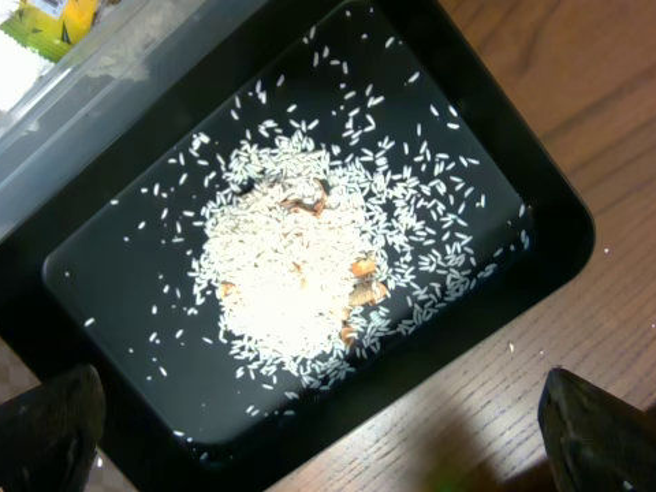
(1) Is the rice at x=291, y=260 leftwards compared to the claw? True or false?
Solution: true
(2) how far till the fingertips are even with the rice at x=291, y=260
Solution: about 15.0 cm
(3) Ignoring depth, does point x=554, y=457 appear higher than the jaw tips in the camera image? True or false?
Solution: false
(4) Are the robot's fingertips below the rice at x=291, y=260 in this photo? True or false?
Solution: true
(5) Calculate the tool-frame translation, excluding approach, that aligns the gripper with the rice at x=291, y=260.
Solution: 1.4 cm to the left; 4.0 cm down
